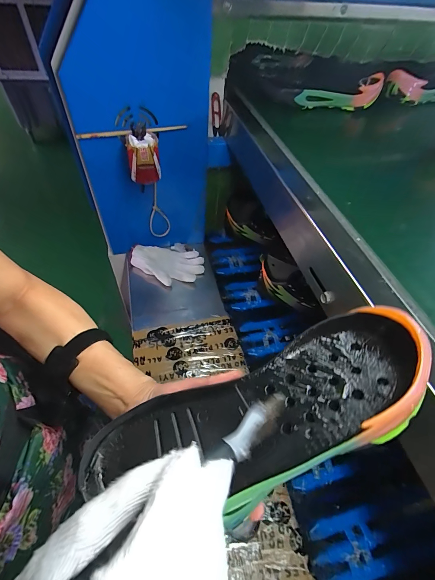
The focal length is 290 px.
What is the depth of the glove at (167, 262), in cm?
81.2
